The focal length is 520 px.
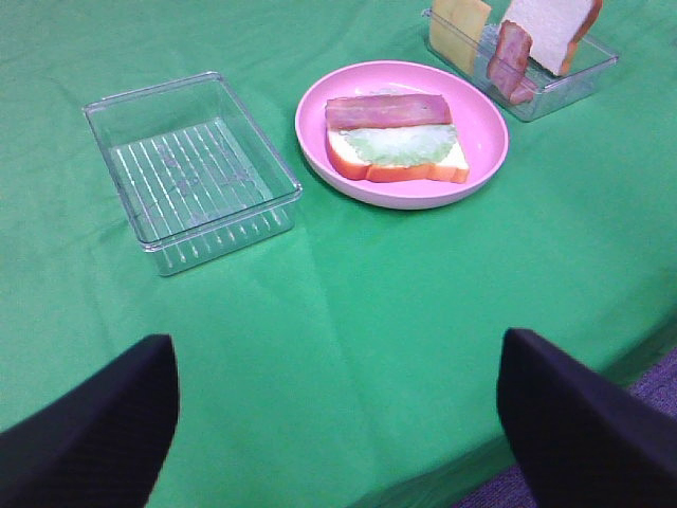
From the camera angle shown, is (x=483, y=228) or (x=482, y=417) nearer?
(x=482, y=417)

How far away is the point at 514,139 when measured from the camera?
56.1cm

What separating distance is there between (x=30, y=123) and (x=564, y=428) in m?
0.58

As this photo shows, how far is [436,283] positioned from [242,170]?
21.4 cm

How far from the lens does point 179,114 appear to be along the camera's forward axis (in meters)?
0.53

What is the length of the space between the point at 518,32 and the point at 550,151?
0.461 feet

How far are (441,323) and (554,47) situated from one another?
0.40 meters

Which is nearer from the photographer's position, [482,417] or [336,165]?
[482,417]

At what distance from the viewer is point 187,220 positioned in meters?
0.46

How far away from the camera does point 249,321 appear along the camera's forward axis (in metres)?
0.40

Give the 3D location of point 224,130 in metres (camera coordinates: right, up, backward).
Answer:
(-0.116, 0.104, -0.543)

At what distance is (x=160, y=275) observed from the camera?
42.4cm

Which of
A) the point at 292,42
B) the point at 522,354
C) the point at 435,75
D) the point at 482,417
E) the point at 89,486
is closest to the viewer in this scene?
the point at 89,486

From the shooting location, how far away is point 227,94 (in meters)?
0.51

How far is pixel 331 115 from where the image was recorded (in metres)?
0.53

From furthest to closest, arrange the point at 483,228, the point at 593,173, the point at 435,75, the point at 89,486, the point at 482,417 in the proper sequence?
1. the point at 435,75
2. the point at 593,173
3. the point at 483,228
4. the point at 482,417
5. the point at 89,486

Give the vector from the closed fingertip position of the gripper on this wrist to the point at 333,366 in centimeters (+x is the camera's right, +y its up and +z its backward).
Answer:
(-0.2, -6.8, -26.2)

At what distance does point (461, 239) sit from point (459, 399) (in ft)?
0.49

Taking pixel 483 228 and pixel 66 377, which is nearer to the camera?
pixel 66 377

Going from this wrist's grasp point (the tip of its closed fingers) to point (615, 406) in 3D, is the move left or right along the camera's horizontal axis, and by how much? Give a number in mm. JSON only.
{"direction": "right", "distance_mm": 45}

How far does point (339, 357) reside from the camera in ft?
1.27

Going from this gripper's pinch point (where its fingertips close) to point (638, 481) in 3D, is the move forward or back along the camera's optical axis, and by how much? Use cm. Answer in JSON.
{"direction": "back", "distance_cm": 5.0}

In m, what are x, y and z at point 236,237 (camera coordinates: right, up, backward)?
(-0.083, -0.006, -0.431)

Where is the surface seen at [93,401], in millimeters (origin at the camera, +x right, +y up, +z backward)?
(-40, -28, -87)

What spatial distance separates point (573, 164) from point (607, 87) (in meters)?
0.16

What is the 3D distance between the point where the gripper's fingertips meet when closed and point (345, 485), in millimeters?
248

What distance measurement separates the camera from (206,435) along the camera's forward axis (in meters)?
0.35
